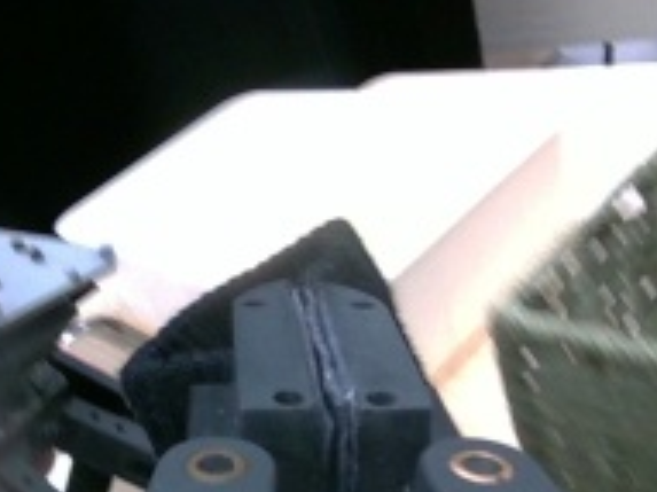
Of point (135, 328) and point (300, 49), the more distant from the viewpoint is point (300, 49).
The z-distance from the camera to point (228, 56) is 1.60 m.
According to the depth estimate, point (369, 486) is 0.08 m from the camera.
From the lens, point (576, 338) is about 0.19 m away.
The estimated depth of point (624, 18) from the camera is 1.63 m.
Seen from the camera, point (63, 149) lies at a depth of 1.37 m.
